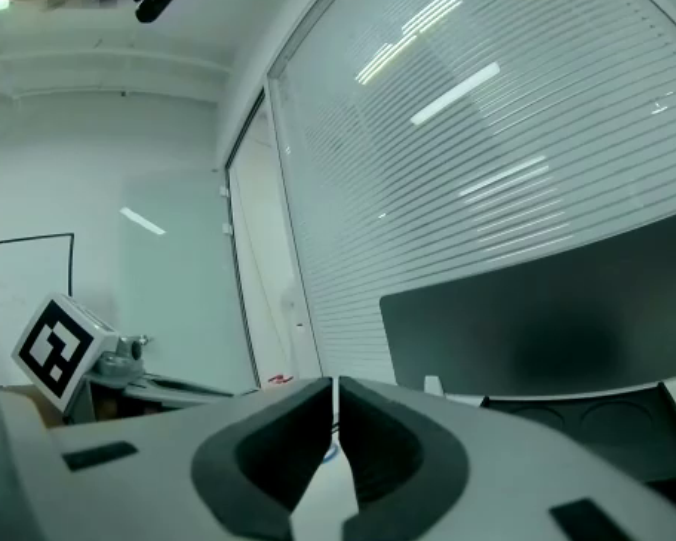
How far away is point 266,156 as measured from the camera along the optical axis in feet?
4.622

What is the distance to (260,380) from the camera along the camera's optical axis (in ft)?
4.938

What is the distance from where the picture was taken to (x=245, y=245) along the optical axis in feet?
5.437

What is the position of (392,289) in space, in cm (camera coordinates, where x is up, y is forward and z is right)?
(-4.9, 55.4, 13.6)

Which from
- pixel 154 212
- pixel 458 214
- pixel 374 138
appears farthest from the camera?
pixel 154 212

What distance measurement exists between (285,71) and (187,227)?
4.245ft

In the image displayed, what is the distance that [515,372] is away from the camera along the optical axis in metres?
0.321

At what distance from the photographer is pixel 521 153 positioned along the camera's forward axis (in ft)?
1.031

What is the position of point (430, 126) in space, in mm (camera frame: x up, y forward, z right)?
(328, 441, 213)

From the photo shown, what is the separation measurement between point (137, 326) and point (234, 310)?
73.5 centimetres

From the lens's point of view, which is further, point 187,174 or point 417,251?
point 187,174

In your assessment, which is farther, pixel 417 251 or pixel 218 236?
pixel 218 236

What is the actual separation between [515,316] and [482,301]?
0.063 metres

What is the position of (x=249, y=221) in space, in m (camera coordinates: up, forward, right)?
(0.389, 1.681, -0.698)

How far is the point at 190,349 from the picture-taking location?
1370 mm

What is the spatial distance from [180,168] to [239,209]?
2.273ft

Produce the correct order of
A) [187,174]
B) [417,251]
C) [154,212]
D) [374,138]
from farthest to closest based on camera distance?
[187,174] → [154,212] → [374,138] → [417,251]

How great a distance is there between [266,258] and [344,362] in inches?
47.99

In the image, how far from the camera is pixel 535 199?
1.008 ft

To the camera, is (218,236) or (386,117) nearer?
(386,117)

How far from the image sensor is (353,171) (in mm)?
630

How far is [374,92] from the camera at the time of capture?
544 millimetres

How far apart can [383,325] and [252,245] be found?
1394 mm
